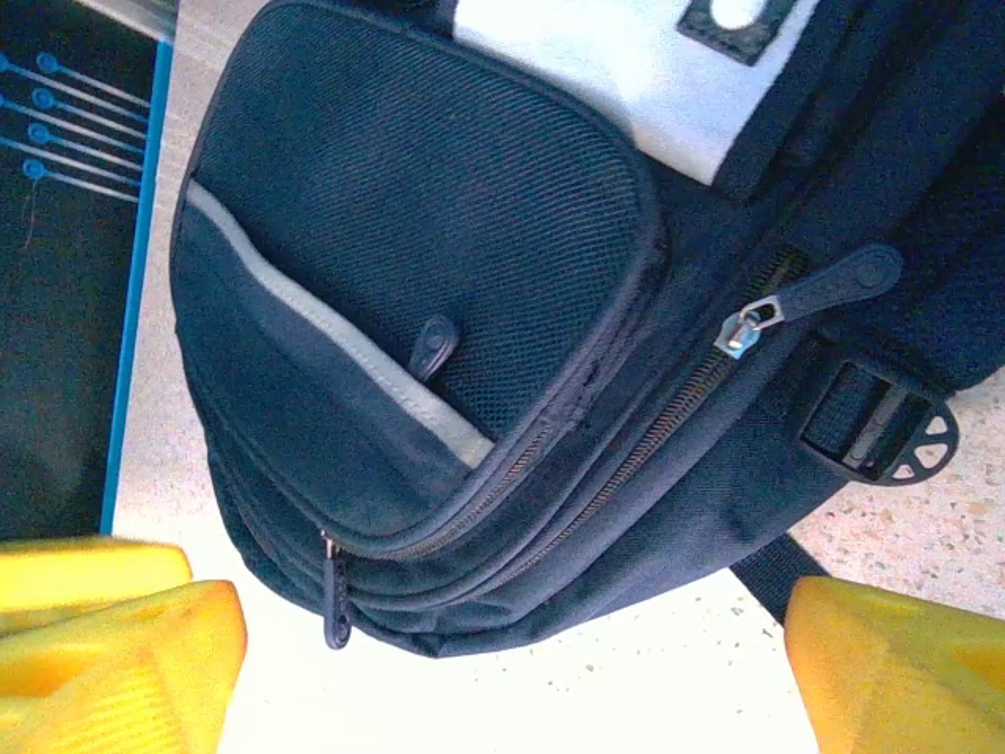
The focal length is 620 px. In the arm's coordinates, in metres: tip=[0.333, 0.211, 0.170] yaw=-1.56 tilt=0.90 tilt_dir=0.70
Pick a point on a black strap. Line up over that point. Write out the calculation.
Black strap: at (770, 572)
Where the gripper would land: (797, 547)
Gap right in the picture ≈ -0.009 m
Gap up in the picture ≈ -0.009 m
Picture right, in the arm's axes = (cos(yaw), sin(yaw)) = (cos(-1.56), sin(-1.56)) = (0.011, -1.000)
Picture up, in the arm's axes = (-sin(yaw), cos(yaw)) = (1.000, 0.011)
Move = gap right × picture right + gap up × picture up = -0.009 × (0.011, -1.000) + (-0.009) × (1.000, 0.011) = (-0.009, 0.009) m
New position = tip + move = (0.333, 0.211) + (-0.009, 0.009) = (0.324, 0.220) m
Length of the move = √((-0.009)² + 0.009²) = 0.013 m
Lined up to begin with (within 0.02 m)? 0.013 < 0.02, so yes
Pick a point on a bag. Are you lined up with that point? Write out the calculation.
Bag: at (525, 369)
Where the gripper would land: (797, 547)
Gap right in the picture ≈ -0.041 m
Gap up in the picture ≈ 0.053 m
Picture right, in the arm's axes = (cos(yaw), sin(yaw)) = (cos(-1.56), sin(-1.56)) = (0.011, -1.000)
Picture up, in the arm's axes = (-sin(yaw), cos(yaw)) = (1.000, 0.011)
Move = gap right × picture right + gap up × picture up = -0.041 × (0.011, -1.000) + 0.053 × (1.000, 0.011) = (0.053, 0.042) m
New position = tip + move = (0.333, 0.211) + (0.053, 0.042) = (0.386, 0.253) m
Length of the move = √(0.053² + 0.042²) = 0.068 m
Lined up (within 0.02 m)? 0.068 ≥ 0.02, so no
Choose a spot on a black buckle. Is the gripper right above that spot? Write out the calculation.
Black buckle: at (867, 420)
Where the gripper would land: (797, 547)
Gap right in the picture ≈ 0.033 m
Gap up in the picture ≈ 0.037 m
Picture right, in the arm's axes = (cos(yaw), sin(yaw)) = (cos(-1.56), sin(-1.56)) = (0.011, -1.000)
Picture up, in the arm's axes = (-sin(yaw), cos(yaw)) = (1.000, 0.011)
Move = gap right × picture right + gap up × picture up = 0.033 × (0.011, -1.000) + 0.037 × (1.000, 0.011) = (0.037, -0.033) m
New position = tip + move = (0.333, 0.211) + (0.037, -0.033) = (0.370, 0.178) m
Length of the move = √(0.037² + (-0.033)²) = 0.050 m
Lined up (within 0.02 m)? 0.050 ≥ 0.02, so no
